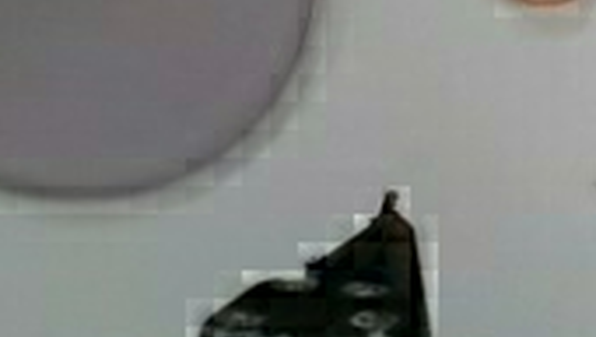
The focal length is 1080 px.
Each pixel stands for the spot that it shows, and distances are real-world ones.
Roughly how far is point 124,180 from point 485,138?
182 millimetres

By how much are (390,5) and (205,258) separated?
0.519 ft

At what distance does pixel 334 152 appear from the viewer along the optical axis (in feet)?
1.802

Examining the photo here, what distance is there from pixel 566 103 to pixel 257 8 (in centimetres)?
16.3

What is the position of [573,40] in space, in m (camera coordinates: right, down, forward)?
(0.139, -0.064, 0.540)

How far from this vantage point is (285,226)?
553 mm

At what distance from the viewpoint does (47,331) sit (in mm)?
563

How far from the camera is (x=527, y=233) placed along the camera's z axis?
54.7 centimetres

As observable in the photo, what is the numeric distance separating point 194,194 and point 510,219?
0.160 metres

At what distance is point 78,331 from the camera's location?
56.2cm

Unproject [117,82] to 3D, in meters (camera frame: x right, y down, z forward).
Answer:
(-0.091, -0.043, 0.546)

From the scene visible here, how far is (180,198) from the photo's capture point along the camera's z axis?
1.819ft

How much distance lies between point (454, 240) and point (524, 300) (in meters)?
0.046

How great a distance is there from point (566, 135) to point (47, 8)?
26.9 cm

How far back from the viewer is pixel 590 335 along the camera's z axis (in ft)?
1.800

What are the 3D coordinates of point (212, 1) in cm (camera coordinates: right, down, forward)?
(-4.3, -8.3, 53.7)

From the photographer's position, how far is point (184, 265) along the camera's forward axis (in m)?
0.557

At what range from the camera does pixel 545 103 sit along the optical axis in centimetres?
54.3
